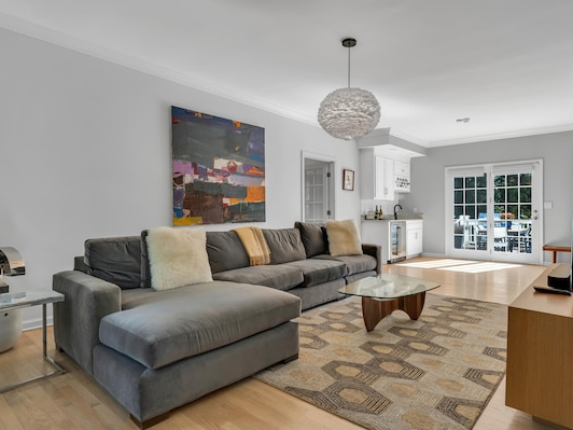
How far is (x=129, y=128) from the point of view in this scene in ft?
12.2

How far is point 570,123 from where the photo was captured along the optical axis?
6.07 meters

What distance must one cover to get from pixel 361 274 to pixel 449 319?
1.28 metres

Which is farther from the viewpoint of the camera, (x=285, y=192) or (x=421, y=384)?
(x=285, y=192)

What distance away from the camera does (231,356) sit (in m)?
2.03

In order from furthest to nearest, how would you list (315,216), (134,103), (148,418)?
(315,216)
(134,103)
(148,418)

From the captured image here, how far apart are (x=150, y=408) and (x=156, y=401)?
0.04 metres

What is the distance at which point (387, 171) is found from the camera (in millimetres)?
7303

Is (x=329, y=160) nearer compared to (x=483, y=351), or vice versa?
(x=483, y=351)

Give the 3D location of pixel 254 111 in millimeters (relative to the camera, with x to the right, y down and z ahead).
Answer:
(-434, -1424, 4994)

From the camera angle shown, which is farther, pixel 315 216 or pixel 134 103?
pixel 315 216

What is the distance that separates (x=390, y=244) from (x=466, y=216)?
1908 millimetres

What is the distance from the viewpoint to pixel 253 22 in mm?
2957

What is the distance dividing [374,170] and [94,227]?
4.97 m

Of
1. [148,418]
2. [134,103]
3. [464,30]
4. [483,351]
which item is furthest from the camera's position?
[134,103]

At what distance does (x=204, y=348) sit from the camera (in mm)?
1881

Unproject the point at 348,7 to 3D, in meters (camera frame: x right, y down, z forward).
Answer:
(0.47, -1.56, 2.71)

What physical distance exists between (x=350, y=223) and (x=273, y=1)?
2.87 m

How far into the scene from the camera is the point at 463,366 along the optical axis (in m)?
2.32

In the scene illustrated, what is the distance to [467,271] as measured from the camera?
593 centimetres

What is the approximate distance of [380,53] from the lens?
138 inches

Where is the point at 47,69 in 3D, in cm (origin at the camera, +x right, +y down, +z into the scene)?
(-206, -126, 318)

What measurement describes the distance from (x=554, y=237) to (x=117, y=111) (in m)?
7.21
